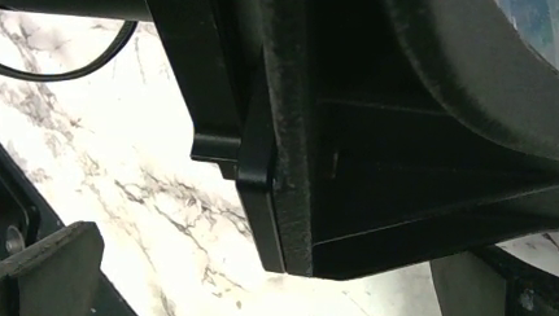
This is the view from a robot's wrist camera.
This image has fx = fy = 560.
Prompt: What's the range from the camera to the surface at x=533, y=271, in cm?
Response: Estimated at 10.5cm.

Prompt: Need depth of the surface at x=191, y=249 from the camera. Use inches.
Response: The depth is 11.8in.

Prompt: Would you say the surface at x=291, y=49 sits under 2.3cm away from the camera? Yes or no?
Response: no

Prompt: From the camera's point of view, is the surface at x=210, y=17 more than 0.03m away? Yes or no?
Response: yes

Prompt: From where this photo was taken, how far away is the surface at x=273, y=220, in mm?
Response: 88mm from the camera.

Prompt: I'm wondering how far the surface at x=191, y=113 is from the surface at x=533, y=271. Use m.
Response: It comes to 0.071m.

